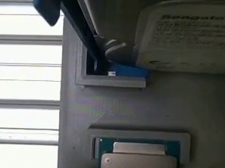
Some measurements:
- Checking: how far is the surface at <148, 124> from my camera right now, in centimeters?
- Roughly 17.3 centimeters from the viewpoint.
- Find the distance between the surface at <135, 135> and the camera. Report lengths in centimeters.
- Maybe 16.6 centimeters.
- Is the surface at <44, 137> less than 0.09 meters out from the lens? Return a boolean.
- False
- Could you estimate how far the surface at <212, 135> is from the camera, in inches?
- That's 6.8 inches.
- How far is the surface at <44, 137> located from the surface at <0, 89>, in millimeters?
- Just about 41 millimeters.
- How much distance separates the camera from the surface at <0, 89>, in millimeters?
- The depth is 186 millimeters.
